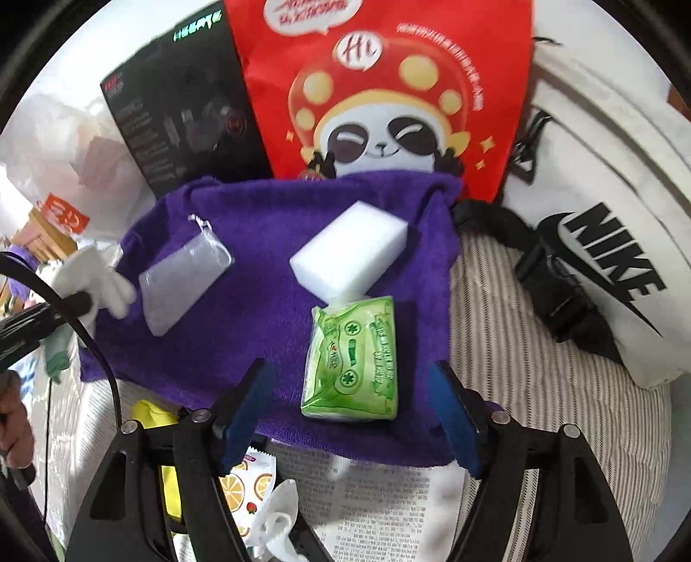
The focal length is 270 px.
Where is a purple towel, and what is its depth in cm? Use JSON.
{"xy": [268, 311], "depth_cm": 19.9}
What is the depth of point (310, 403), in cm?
13.8
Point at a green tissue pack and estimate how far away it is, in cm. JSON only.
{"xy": [352, 363], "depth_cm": 14.0}
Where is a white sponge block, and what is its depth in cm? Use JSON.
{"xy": [350, 255], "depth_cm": 18.1}
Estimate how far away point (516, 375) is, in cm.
15.8
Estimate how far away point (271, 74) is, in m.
0.158
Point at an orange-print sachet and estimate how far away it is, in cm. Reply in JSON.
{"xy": [246, 480], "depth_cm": 11.5}
